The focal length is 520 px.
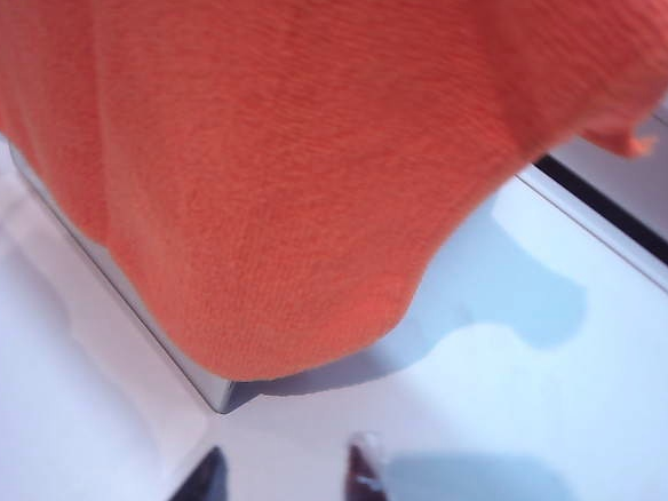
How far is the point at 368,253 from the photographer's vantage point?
6.59 inches

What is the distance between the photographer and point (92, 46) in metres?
0.167

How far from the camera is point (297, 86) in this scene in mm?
121

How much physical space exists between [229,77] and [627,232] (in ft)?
0.874

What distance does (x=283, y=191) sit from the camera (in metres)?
0.145

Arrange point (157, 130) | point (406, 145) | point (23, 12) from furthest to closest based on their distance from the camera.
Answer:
point (23, 12), point (157, 130), point (406, 145)

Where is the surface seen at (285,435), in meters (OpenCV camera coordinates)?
(-0.023, 0.087, 0.246)

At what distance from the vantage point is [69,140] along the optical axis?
0.209 meters

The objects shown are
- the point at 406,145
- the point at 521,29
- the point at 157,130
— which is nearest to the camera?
the point at 521,29

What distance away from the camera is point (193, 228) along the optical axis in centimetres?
17.7

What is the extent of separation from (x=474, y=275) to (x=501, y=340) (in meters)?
0.039

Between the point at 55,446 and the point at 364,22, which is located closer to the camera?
the point at 364,22

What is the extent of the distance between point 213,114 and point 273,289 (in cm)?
6.5

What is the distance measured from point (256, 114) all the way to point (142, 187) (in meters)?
0.079

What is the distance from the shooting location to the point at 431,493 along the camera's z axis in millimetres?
237

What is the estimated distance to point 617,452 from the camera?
24.8 cm

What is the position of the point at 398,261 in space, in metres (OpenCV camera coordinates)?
(0.022, 0.004, 0.174)

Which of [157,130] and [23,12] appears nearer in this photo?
[157,130]

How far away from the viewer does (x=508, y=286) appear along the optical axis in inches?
11.27

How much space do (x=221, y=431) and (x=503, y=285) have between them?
0.166 m

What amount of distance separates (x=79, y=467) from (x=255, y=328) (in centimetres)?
11.7

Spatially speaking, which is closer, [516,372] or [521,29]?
[521,29]

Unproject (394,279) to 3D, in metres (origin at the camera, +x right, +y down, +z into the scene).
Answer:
(0.021, 0.010, 0.181)
